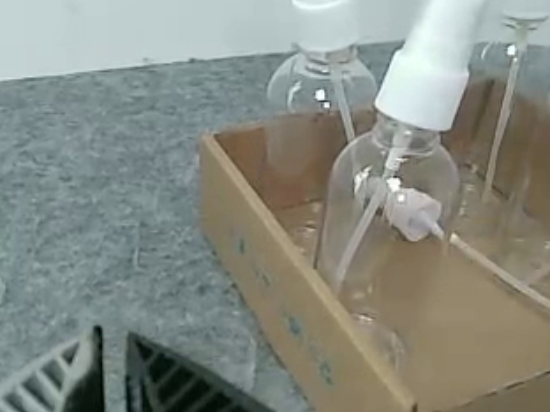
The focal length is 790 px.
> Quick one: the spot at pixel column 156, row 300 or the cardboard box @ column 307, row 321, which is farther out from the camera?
spot at pixel column 156, row 300
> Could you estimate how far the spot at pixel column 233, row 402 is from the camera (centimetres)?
11.0
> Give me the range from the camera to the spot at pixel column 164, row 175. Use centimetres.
40.7
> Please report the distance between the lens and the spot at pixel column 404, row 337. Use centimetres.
32.2
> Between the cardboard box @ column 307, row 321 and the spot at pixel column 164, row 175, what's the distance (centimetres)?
15.5
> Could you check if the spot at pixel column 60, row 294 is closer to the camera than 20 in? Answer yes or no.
Yes
